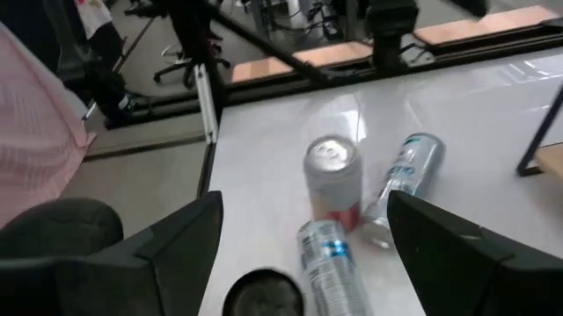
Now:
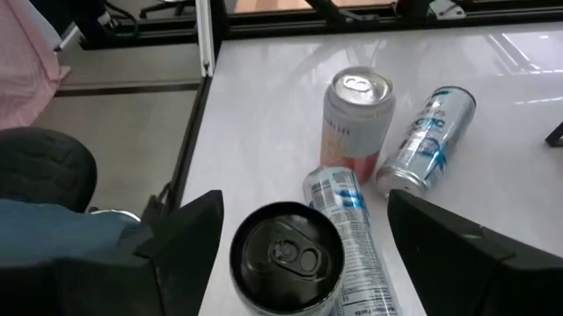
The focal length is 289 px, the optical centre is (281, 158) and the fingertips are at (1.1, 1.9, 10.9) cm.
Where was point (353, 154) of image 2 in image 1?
[335, 209]
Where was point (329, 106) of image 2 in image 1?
[305, 173]
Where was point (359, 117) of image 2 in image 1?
[330, 180]
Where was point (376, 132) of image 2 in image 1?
[351, 189]
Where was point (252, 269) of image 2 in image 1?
out of view
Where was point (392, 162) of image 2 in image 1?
[371, 211]
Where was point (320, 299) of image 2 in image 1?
out of view
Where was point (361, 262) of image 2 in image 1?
[346, 307]
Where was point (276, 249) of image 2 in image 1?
[256, 308]
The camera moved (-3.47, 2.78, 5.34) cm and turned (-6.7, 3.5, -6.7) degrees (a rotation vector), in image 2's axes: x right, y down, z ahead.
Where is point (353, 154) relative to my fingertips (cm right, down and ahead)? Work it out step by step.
Match in image 1: (335, 209)
Lens distortion: small
With the camera's turn undone = (335, 209) rotated by (6.7, -3.5, 6.7) degrees = (312, 179)
Parallax in x = 312 - 353 = -41 px
Pixels from centre = 312 - 281 = 31 px
Depth = (focal length * move right - pixels from centre * move ahead) / parallax = (289 * (-3.47) - 31 * 5.34) / (-41) = (-1002.83 - 165.54) / (-41) = -1168.37 / (-41) = 28.5 cm
Right of the camera = (x - centre x) * depth / focal length = (353 - 281) * 28.5 / 289 = 7.1 cm
Down from the camera = (y - centre y) * depth / focal length = (154 - 158) * 28.5 / 289 = -0.4 cm
From the fingertips = (right, down, depth) - fingertips = (7.1, -0.4, 28.5) - (1.1, 1.9, 10.9) = (6.0, -2.3, 17.6) cm
Between the fingers? no
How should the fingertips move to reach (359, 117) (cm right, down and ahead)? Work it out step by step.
Match in image 1: (330, 180)
Lens distortion: small
With the camera's turn undone = (330, 180) rotated by (6.7, -3.5, 6.7) degrees = (311, 151)
Parallax in x = 311 - 359 = -48 px
Pixels from centre = 311 - 281 = 30 px
Depth = (focal length * move right - pixels from centre * move ahead) / parallax = (289 * (-3.47) - 30 * 5.34) / (-48) = (-1002.83 - 160.2) / (-48) = -1163.03 / (-48) = 24.2 cm
Right of the camera = (x - centre x) * depth / focal length = (359 - 281) * 24.2 / 289 = 6.5 cm
Down from the camera = (y - centre y) * depth / focal length = (117 - 158) * 24.2 / 289 = -3.4 cm
From the fingertips = (right, down, depth) - fingertips = (6.5, -3.4, 24.2) - (1.1, 1.9, 10.9) = (5.4, -5.3, 13.3) cm
Between the fingers? no
